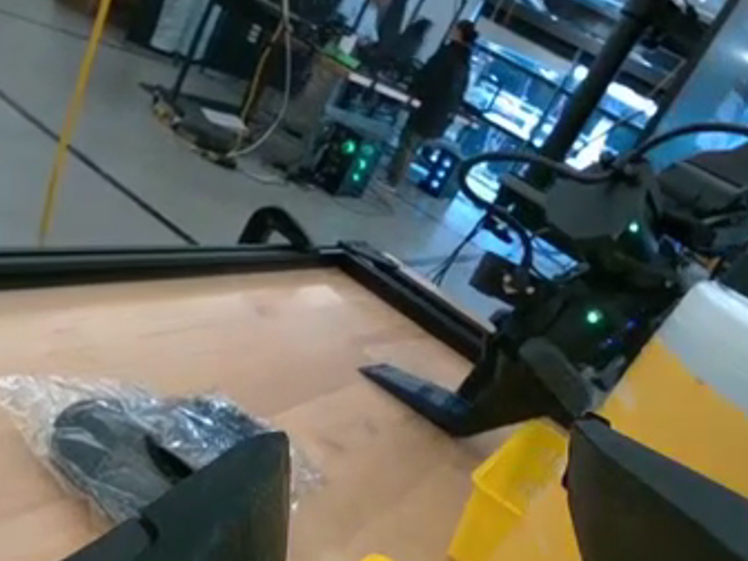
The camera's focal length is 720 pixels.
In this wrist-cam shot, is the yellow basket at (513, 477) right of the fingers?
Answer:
yep
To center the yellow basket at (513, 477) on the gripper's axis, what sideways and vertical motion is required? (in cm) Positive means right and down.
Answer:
(8.7, 19.3)
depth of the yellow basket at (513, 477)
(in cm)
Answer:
45.7
